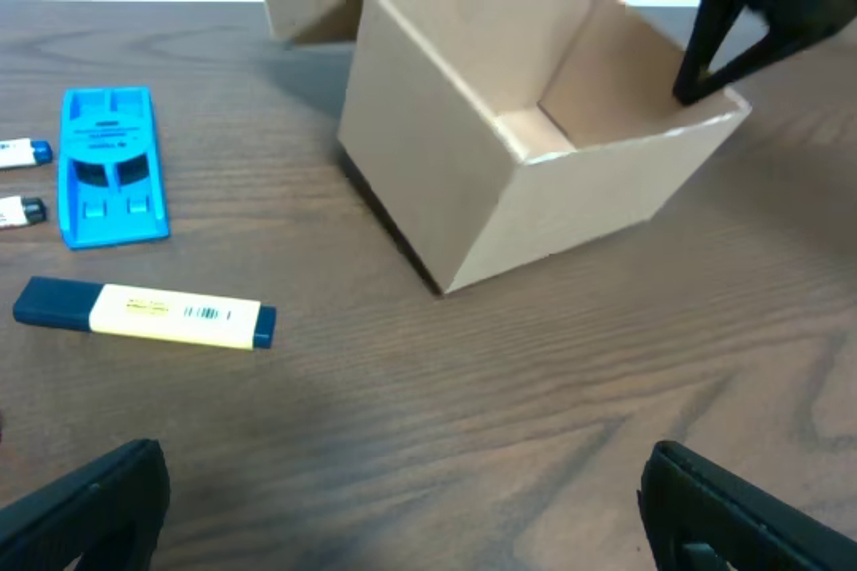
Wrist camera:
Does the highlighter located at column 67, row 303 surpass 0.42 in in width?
yes
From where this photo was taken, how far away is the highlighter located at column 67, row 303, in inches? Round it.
I'd estimate 9 in.
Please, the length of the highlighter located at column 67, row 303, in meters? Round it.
Somewhere around 0.12 m.
